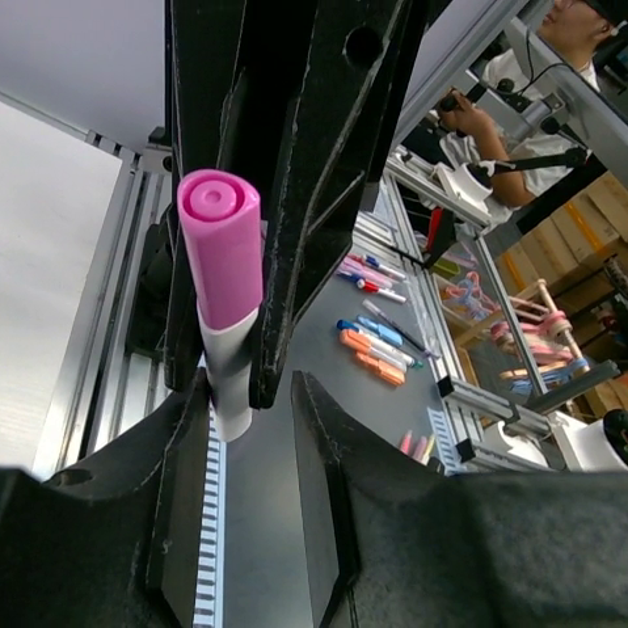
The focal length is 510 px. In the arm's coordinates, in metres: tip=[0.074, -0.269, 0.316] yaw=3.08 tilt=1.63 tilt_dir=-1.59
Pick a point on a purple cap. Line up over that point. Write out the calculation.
Purple cap: pixel (218, 202)
Going straight down, the gripper lands at: (12, 623)
Gap right in the picture: about -0.045 m (measured in the arm's xy plane; from this camera angle, the point appears right of the landing spot)
Gap up in the picture: about -0.029 m (measured in the arm's xy plane; from this camera angle, the point appears above the landing spot)
Picture right, in the arm's axes = (cos(yaw), sin(yaw)) = (cos(3.08), sin(3.08)) = (-0.998, 0.062)
Picture up, in the arm's axes = (-sin(yaw), cos(yaw)) = (-0.062, -0.998)
Move = gap right * picture right + gap up * picture up = -0.045 * (-0.998, 0.062) + (-0.029) * (-0.062, -0.998) = (0.047, 0.026) m
New position = tip + move = (0.074, -0.269) + (0.047, 0.026) = (0.121, -0.243) m
Distance to move = sqrt(0.047^2 + 0.026^2) = 0.054 m
Lined up before moving (within 0.02 m)? 0.054 >= 0.02, so no
